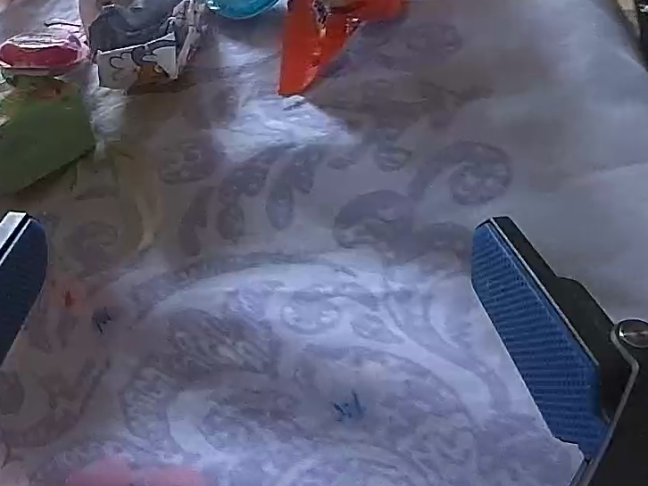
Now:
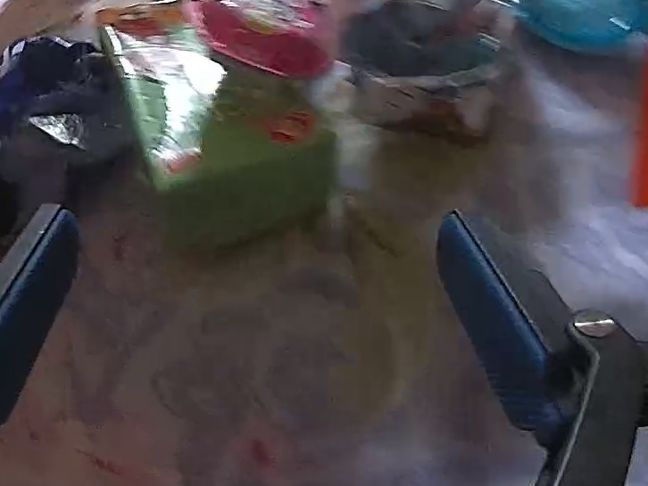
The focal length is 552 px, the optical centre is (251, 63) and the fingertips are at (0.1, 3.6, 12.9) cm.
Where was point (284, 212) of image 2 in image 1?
[69, 157]
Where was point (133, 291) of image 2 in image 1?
out of view
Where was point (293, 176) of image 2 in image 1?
[63, 121]
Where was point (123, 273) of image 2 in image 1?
out of view
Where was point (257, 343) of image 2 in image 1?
[58, 231]
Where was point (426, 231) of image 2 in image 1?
[152, 142]
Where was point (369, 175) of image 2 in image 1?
[120, 122]
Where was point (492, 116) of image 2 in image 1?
[188, 67]
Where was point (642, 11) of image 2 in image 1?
out of view
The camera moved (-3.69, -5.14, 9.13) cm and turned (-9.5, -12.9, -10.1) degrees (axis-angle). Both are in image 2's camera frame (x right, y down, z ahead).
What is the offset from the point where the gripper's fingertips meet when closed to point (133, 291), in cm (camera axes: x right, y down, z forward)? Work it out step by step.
In image 1: out of view, so can't triangulate
Estimated depth ≈ 15.7 cm
Right of the camera ≈ -3.6 cm
Down from the camera ≈ 7.0 cm
Offset = (right, down, depth) − fingertips = (-3.6, 7.0, 15.7) − (0.1, 3.6, 12.9) = (-3.7, 3.4, 2.8) cm
Would the fingertips close on that exact spot? no
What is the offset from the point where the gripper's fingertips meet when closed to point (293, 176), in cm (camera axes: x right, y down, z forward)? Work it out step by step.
In image 1: (63, 121)
Lens distortion: small
Without the rotation = (63, 121) rotated by (9.5, 12.9, 10.1) degrees = (195, 7)
Parallax in y = 7 − 176 = -169 px
Pixels from centre = 7 − 63 = -56 px
Depth = (focal length × move down − pixels from centre × move ahead) / parallax = (552 × (-5.14) − (-56) × 9.13) / (-169) = (-2837.28 − (-511.28)) / (-169) = -2326 / (-169) = 13.8 cm
Right of the camera = (x − centre x) × depth / focal length = (293 − 251) × 13.8 / 552 = 1.1 cm
Down from the camera = (y − centre y) × depth / focal length = (176 − 63) × 13.8 / 552 = 2.8 cm
Offset = (right, down, depth) − fingertips = (1.1, 2.8, 13.8) − (0.1, 3.6, 12.9) = (1.0, -0.8, 0.9) cm
Would the fingertips close on that exact spot? maybe
